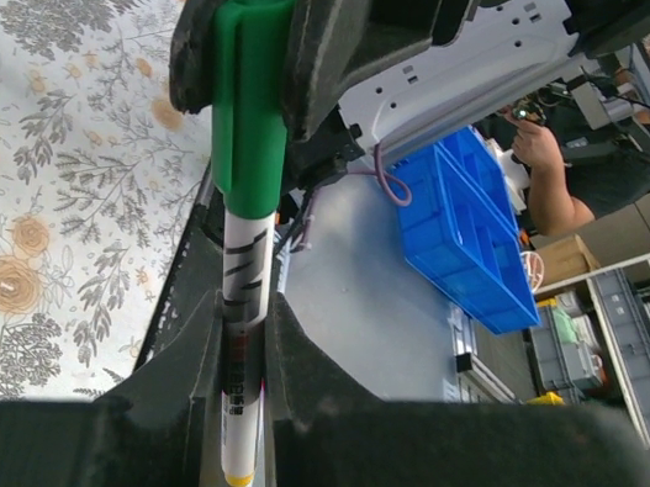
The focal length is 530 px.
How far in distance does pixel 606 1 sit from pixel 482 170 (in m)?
0.80

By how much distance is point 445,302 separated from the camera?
0.93 m

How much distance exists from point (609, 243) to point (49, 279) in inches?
193.31

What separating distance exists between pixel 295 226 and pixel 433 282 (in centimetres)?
38.5

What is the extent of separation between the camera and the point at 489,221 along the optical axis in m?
1.05

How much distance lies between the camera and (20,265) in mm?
342

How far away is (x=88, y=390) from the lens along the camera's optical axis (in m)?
0.35

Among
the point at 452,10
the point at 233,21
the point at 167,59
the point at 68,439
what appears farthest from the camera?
the point at 167,59

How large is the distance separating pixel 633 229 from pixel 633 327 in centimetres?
84.3

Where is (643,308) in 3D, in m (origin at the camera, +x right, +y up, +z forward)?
(2.270, -0.466, 4.162)

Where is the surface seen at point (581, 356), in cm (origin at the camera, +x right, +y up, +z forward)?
(174.9, -78.0, 394.3)

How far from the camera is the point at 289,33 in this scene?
0.253 feet

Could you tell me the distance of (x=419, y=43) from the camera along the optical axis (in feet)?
0.44

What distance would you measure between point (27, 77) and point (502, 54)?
0.40 meters

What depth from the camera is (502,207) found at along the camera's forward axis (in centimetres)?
117.7

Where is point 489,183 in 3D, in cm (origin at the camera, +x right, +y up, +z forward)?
(35.3, 13.3, 121.3)

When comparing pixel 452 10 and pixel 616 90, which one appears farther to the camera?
pixel 616 90

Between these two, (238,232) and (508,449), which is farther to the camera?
(238,232)

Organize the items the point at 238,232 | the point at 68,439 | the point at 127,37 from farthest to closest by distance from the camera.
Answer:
the point at 127,37
the point at 238,232
the point at 68,439

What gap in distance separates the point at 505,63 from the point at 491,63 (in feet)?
0.04

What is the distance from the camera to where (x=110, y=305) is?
0.39 meters

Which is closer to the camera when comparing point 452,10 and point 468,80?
point 452,10

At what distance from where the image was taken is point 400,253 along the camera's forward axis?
2.805ft
